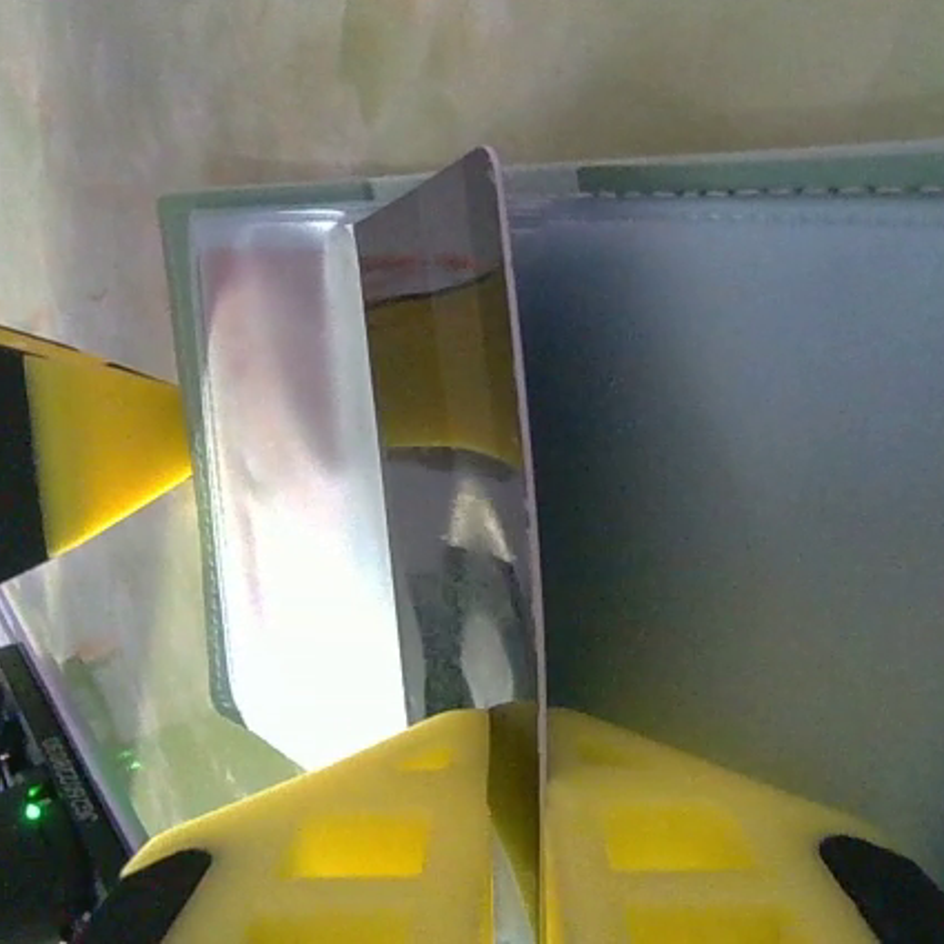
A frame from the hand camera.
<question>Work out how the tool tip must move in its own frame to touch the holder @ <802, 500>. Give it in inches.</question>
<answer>Right 1.0 inches; up 1.3 inches; back 0.0 inches</answer>
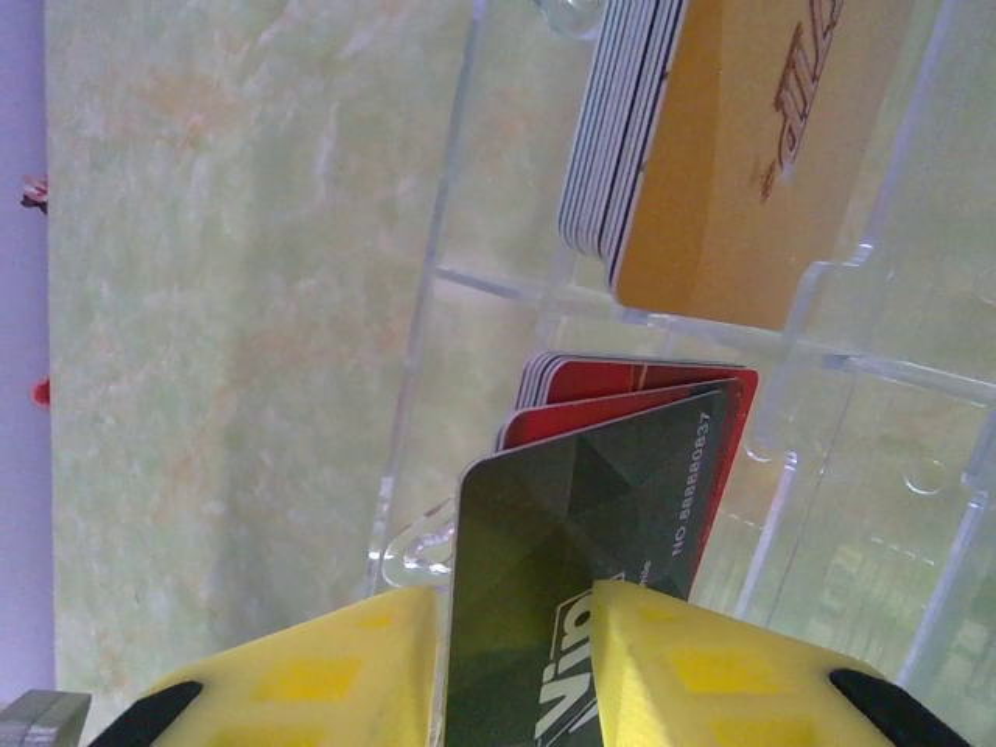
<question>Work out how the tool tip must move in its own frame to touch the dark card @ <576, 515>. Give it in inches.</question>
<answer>Right 0.3 inches; up 0.7 inches; back 0.0 inches</answer>
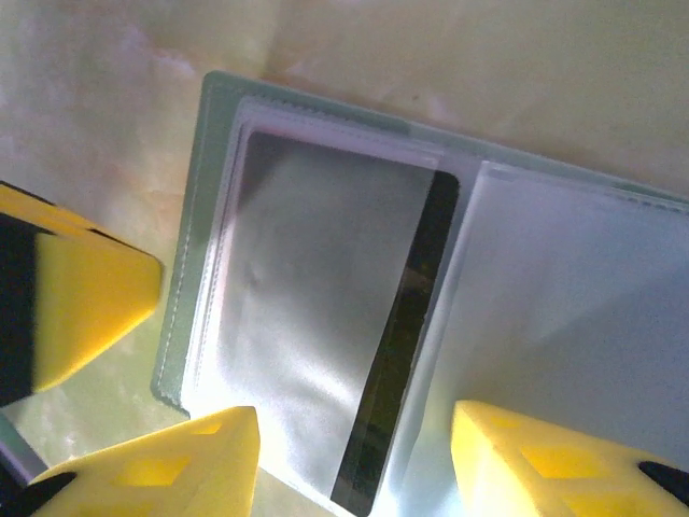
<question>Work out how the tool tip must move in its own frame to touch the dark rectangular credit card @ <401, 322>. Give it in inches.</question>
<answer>Right 0.4 inches; up 0.7 inches; forward 0.6 inches</answer>
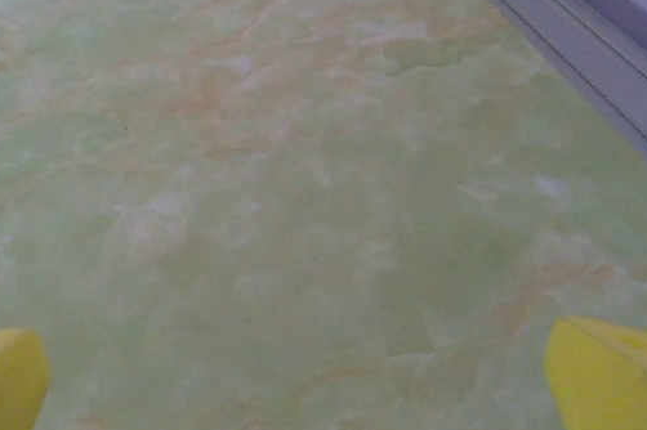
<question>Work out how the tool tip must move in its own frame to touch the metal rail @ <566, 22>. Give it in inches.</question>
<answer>Right 6.6 inches; up 0.7 inches; forward 9.3 inches</answer>
